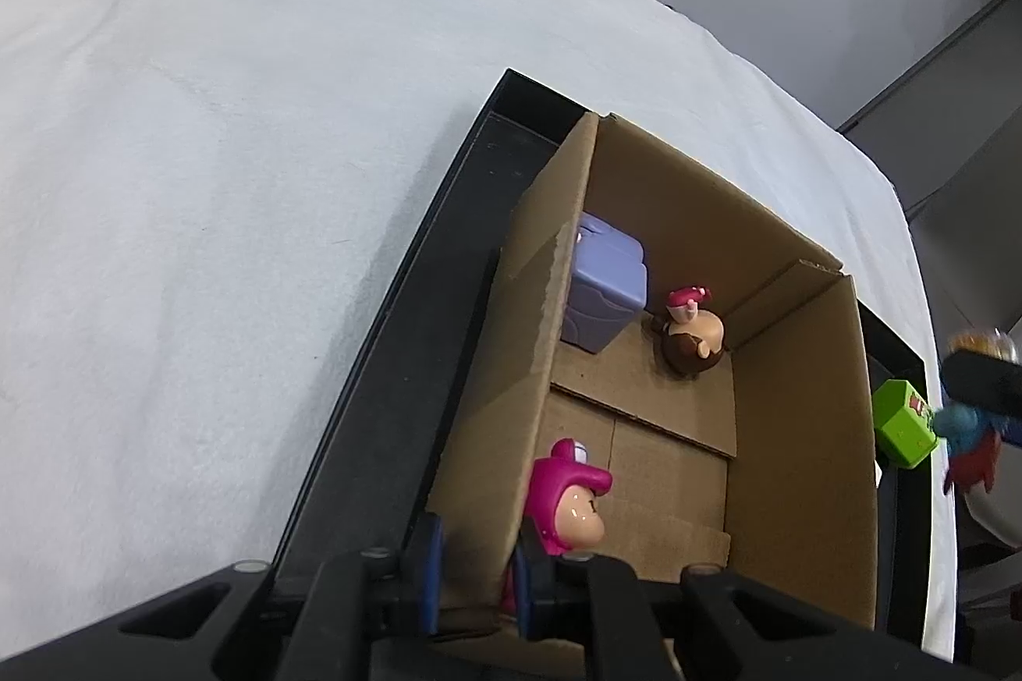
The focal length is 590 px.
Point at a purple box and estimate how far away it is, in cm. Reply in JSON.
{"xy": [608, 270], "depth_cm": 23.1}
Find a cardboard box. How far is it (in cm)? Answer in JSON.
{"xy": [747, 463], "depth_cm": 25.4}
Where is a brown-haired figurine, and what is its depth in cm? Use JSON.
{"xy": [695, 333], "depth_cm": 25.6}
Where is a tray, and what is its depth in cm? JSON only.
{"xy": [374, 463], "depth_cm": 22.0}
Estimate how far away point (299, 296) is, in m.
0.233
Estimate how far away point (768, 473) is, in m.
0.236
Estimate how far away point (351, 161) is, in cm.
26.9
